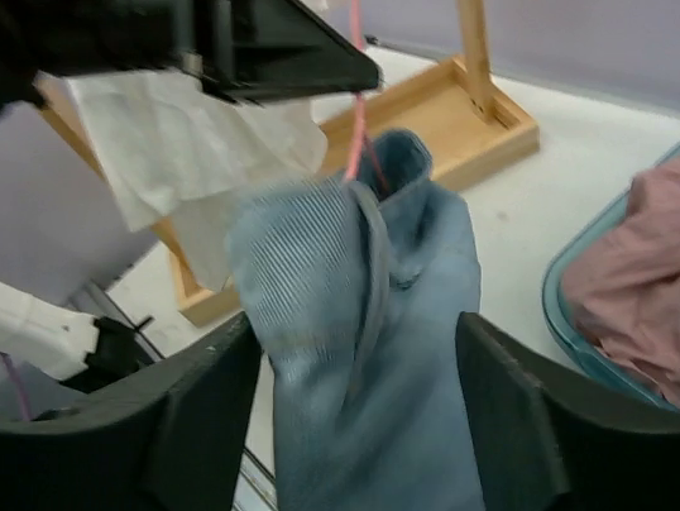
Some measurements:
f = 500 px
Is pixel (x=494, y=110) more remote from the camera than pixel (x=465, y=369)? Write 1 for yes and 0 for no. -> 1
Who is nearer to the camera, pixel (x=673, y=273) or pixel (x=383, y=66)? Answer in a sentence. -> It's pixel (x=673, y=273).
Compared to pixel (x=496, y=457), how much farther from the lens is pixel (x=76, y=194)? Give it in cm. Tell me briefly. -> About 69.7 cm.
